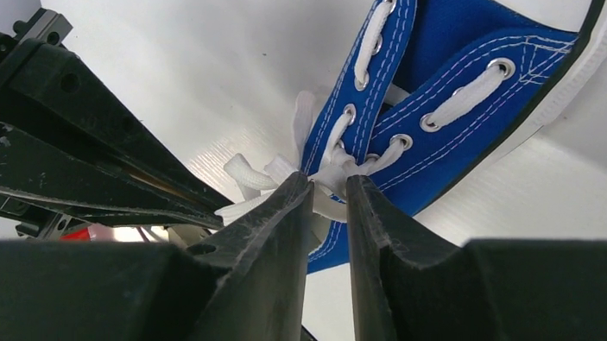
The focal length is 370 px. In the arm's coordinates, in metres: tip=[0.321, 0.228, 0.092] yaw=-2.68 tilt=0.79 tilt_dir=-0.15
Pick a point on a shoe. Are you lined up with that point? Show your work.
Shoe: at (489, 34)
Where the gripper would land if lowered straight down: (336, 172)
Error right in the image ≈ 0.039 m
Error up in the image ≈ 0.056 m
Image right, in the arm's axes = (cos(yaw), sin(yaw)) = (cos(-2.68), sin(-2.68)) = (-0.895, -0.445)
Image up, in the arm's axes = (-sin(yaw), cos(yaw)) = (0.445, -0.895)
Move = error right × image right + error up × image up = 0.039 × (-0.895, -0.445) + 0.056 × (0.445, -0.895) = (-0.010, -0.067) m
Goal = tip + move = (0.321, 0.228) + (-0.010, -0.067) = (0.311, 0.161) m
Length of the move = √((-0.010)² + (-0.067)²) = 0.068 m
Lined up (within 0.02 m)? 0.068 ≥ 0.02, so no
